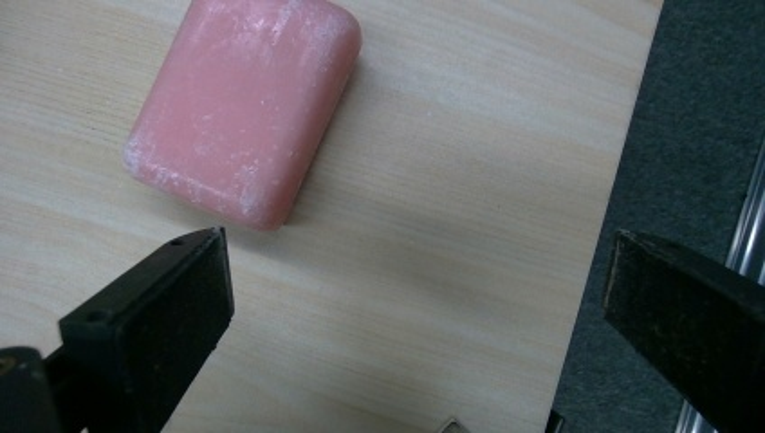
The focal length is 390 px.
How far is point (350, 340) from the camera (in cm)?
14.7
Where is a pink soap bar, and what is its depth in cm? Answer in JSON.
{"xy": [240, 103], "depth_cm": 12.2}
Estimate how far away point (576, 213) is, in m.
0.148
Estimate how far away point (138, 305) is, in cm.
6.1
